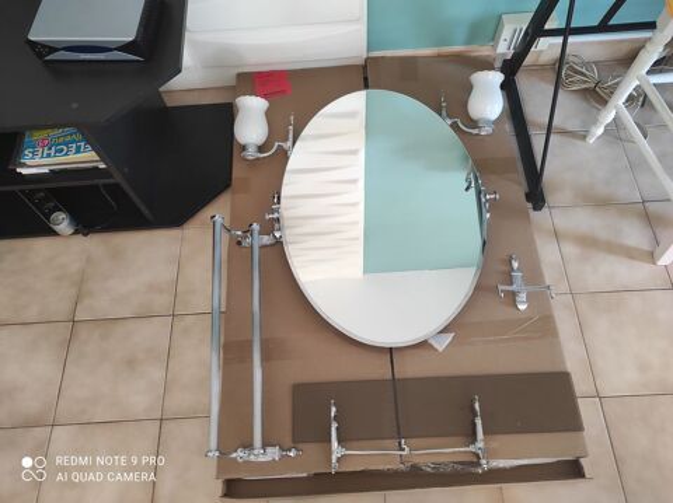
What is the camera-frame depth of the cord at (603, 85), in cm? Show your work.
Edge pixels: (563, 70), (643, 103)
True size across the view ≈ 33.5 cm
Apparent size = √((643 − 563)² + (103 − 70)²) = 87 px
Focal length ≈ 490 px
Distance from the camera = focal length × true size / apparent size = 490 × 33.5 / 87 = 188.7 cm
